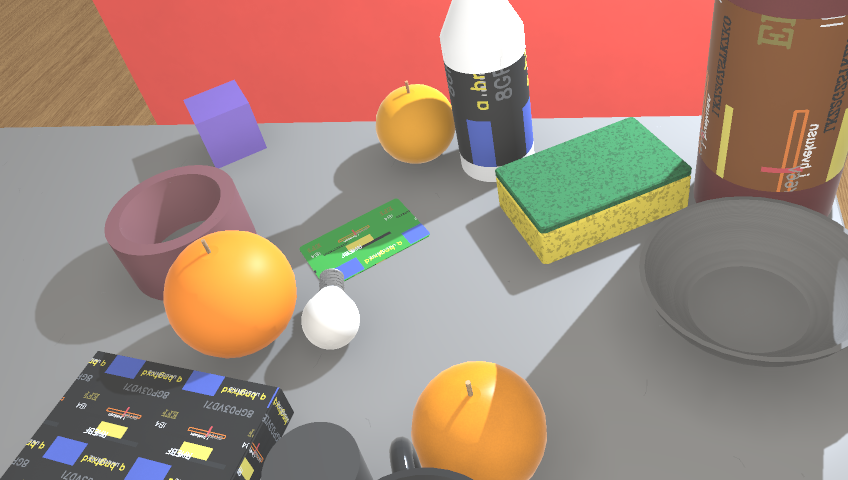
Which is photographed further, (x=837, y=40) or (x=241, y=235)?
(x=241, y=235)

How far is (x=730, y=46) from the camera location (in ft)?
1.305

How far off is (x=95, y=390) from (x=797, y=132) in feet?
1.449

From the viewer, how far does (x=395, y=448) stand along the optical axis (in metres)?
0.300

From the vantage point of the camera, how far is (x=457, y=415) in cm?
33.9

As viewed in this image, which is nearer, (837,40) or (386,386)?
(837,40)

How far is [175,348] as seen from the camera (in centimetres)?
48.6

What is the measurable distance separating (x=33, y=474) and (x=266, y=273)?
6.67 inches

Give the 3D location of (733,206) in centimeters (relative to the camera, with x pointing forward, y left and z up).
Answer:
(44.6, -19.3, 2.1)

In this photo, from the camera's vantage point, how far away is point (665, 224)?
43.9 centimetres

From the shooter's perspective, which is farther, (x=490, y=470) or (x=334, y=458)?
(x=334, y=458)

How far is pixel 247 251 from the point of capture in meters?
0.436

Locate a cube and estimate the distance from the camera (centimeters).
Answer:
[225,123], 60.9 centimeters

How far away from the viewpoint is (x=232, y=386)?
16.57 inches

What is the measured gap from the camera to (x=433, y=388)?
35.7cm

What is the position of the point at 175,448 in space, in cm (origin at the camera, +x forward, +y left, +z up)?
(39.7, 13.8, -11.6)

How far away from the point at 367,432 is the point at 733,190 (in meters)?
0.272

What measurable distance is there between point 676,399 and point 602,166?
169mm
